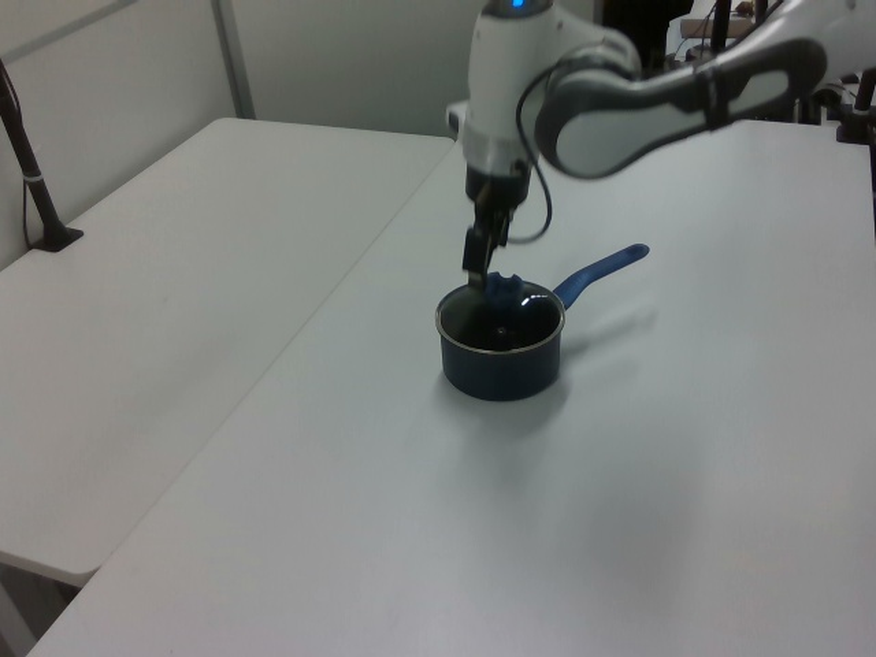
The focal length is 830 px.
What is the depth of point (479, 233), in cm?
94.5
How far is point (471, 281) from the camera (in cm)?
101.2
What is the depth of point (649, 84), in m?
0.753
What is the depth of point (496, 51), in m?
0.815
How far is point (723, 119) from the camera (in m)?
0.757
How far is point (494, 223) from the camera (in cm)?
96.9
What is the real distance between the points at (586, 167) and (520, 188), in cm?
16.1
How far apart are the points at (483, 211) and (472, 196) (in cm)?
2.1
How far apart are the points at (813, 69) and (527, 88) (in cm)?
26.2
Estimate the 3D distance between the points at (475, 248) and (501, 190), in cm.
7.3
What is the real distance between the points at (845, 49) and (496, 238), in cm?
40.7
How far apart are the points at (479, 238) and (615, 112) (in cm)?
24.3
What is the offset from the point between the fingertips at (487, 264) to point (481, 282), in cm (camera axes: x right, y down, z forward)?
-1.1, 2.5, -4.5
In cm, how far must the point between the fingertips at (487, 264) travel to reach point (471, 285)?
5.8
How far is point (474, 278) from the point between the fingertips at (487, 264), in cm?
6.2
